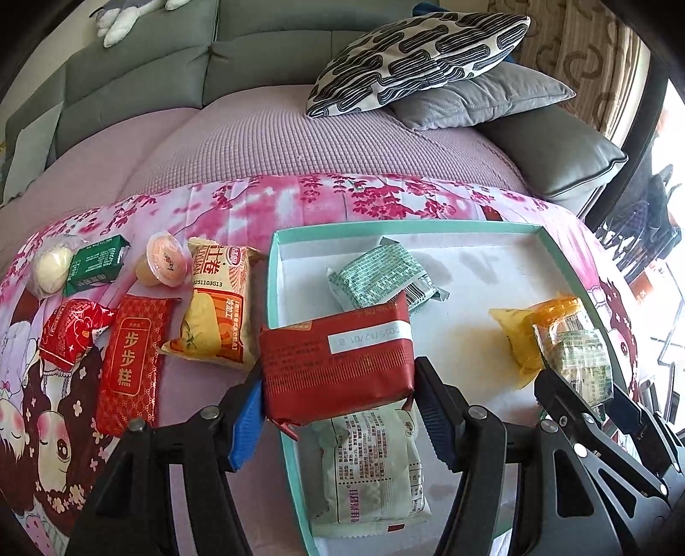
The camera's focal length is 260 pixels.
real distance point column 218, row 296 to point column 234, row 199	150 millimeters
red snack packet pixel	column 336, row 364
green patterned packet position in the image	column 377, row 273
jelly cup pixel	column 165, row 264
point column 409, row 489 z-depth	106 millimeters
